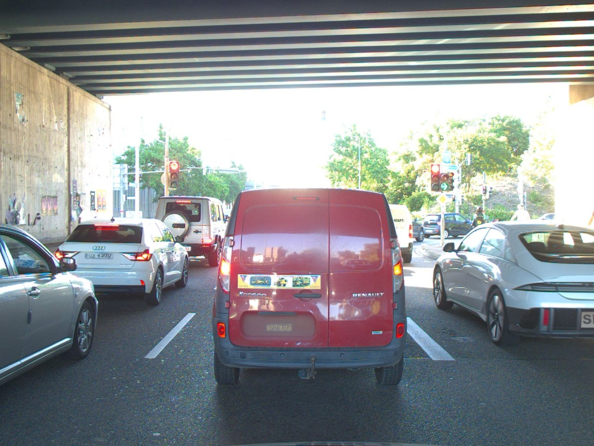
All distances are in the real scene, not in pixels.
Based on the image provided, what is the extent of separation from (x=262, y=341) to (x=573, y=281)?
3.43 m

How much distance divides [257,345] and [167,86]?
1468 cm

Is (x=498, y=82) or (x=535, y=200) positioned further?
(x=535, y=200)

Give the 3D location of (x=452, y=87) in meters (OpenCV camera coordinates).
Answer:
(4.84, -4.02, 18.48)

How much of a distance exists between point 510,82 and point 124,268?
1328 centimetres

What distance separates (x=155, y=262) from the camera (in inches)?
394

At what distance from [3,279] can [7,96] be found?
9.63 metres

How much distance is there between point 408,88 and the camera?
1858cm

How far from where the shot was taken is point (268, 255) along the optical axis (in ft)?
16.6

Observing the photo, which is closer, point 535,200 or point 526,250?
point 526,250

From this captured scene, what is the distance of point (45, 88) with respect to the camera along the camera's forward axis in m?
15.0

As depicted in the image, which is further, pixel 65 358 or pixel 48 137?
pixel 48 137

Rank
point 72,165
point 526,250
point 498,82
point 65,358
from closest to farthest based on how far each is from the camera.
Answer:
point 65,358 → point 526,250 → point 72,165 → point 498,82

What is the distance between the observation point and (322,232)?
200 inches

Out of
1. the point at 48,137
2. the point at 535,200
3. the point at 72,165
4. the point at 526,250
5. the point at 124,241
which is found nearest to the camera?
the point at 526,250

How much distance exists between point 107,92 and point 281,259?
1663cm

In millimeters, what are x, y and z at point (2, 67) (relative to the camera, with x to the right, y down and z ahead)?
(-6185, -3108, 12750)

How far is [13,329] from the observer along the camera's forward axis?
4.71 meters

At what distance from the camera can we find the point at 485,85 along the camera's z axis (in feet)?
60.0

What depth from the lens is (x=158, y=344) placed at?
727cm

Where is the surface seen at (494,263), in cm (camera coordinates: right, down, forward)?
(257, 50, 774)

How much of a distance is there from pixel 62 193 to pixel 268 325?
12575mm

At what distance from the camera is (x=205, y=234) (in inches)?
673
